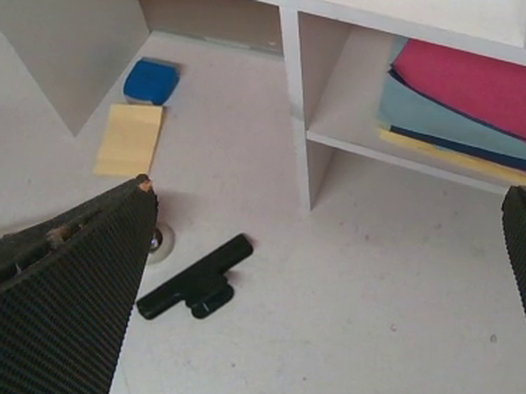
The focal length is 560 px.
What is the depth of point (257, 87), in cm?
57.2
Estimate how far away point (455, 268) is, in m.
0.463
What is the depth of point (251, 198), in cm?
50.0
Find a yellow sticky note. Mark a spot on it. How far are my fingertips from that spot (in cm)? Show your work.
Where the fingertips would meet: at (329, 194), depth: about 14.9 cm
Yellow sticky note: at (126, 152), depth: about 52.3 cm
Forward = object depth - fingertip depth = 52.3 - 14.9 = 37.4 cm
Right of the fingertips: about -19.5 cm
Down from the fingertips: about 0.4 cm
Distance = sqrt(forward^2 + right^2 + down^2) = sqrt(37.4^2 + (-19.5)^2 + 0.4^2) = 42.2 cm
